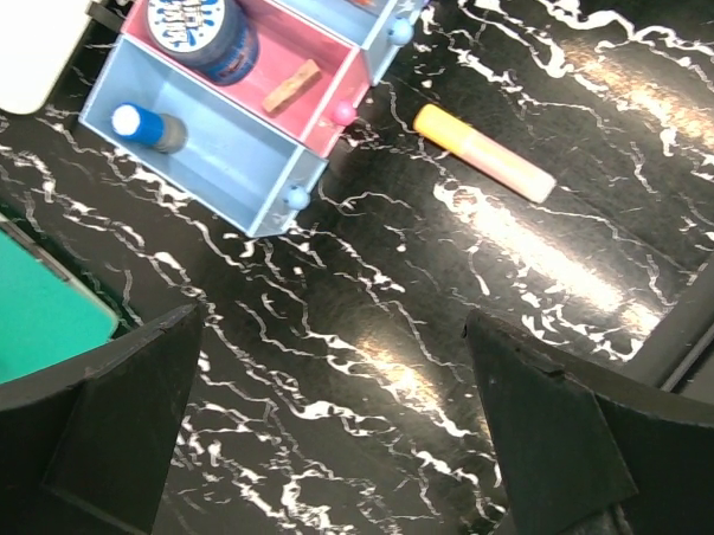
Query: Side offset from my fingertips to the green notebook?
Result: Left by 28.5 cm.
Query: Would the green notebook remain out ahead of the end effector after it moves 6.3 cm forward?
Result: Yes.
